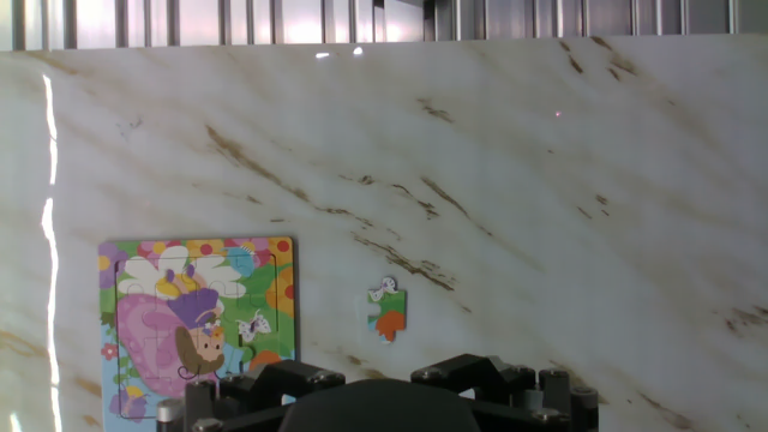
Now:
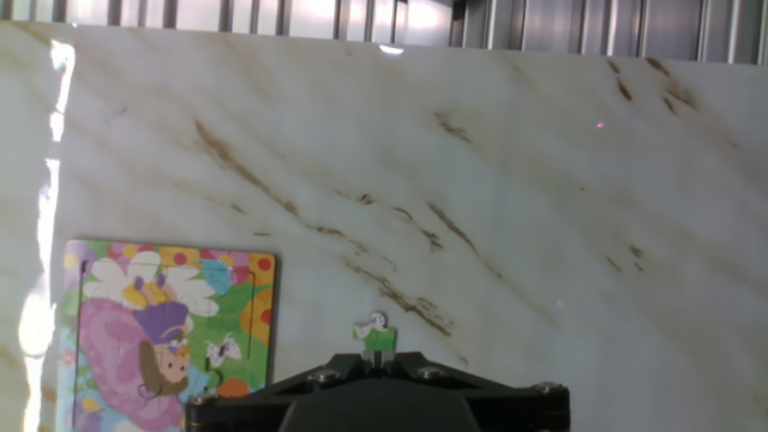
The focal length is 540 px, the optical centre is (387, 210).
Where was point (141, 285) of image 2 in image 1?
[172, 276]
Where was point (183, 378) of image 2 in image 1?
[218, 356]
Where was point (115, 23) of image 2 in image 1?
[123, 45]
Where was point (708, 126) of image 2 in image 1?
[648, 89]
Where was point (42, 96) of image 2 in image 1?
[63, 117]
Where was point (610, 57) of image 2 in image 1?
[560, 38]
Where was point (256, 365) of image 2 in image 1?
[284, 336]
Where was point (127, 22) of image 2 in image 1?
[135, 42]
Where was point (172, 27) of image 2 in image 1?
[176, 44]
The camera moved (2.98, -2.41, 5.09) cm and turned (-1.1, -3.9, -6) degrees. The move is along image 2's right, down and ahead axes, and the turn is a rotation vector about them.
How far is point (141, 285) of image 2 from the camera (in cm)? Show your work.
Same point in image 1: (172, 276)
Lens distortion: small
Without the rotation = (172, 276) rotated by (1.1, 3.9, 6) degrees = (209, 244)
Parallax in x = 209 - 141 = 68 px
Pixels from centre = 209 - 387 = -178 px
Depth = (focal length × move right - pixels from centre × move ahead) / parallax = (540 × 2.98 - (-178) × 5.09) / 68 = (1609.2 - (-906.02)) / 68 = 2515.22 / 68 = 37.0 cm
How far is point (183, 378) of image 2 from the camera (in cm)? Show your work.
Same point in image 1: (218, 356)
Lens distortion: small
Without the rotation = (218, 356) rotated by (1.1, 3.9, 6) degrees = (245, 326)
Parallax in x = 245 - 183 = 62 px
Pixels from centre = 245 - 387 = -142 px
Depth = (focal length × move right - pixels from centre × move ahead) / parallax = (540 × 2.98 - (-142) × 5.09) / 62 = (1609.2 - (-722.78)) / 62 = 2331.98 / 62 = 37.6 cm
